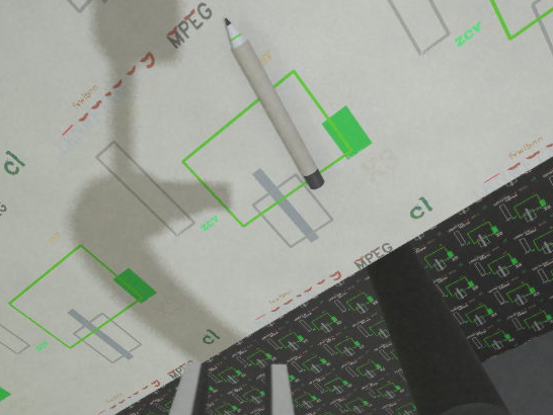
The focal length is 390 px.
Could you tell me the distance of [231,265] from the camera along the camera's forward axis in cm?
34.4

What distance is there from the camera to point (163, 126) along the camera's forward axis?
289mm

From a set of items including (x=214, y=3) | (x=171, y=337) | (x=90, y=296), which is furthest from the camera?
(x=171, y=337)

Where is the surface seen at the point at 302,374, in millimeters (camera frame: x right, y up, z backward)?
(110, -720, -1694)

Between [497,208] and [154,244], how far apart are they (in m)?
1.315

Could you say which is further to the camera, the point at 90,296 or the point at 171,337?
the point at 171,337

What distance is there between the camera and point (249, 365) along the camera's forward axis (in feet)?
5.484

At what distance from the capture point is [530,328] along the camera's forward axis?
1.581m

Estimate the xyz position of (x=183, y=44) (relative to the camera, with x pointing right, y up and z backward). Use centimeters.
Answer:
(-6.2, 11.0, -26.4)

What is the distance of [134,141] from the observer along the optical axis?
0.963 ft

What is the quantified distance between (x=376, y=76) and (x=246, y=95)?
3.56 inches

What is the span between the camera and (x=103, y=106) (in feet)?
0.925

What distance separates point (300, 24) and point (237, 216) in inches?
5.85

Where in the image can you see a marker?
[274, 106]

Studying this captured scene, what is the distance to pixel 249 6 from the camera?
0.255 meters

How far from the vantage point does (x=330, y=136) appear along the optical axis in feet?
0.962

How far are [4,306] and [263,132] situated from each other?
11.76 inches

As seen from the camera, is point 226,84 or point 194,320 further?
point 194,320
